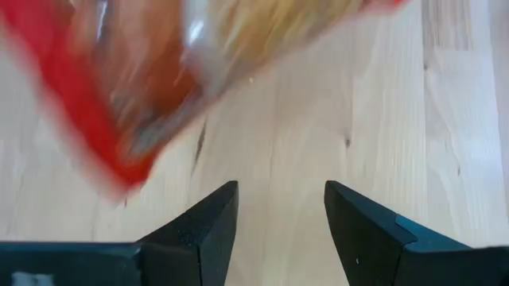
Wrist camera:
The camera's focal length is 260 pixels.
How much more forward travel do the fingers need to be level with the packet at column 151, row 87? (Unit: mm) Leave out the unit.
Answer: 65
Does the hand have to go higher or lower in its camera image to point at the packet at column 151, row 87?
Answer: up
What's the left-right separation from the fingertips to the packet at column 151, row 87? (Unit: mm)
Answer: left 76
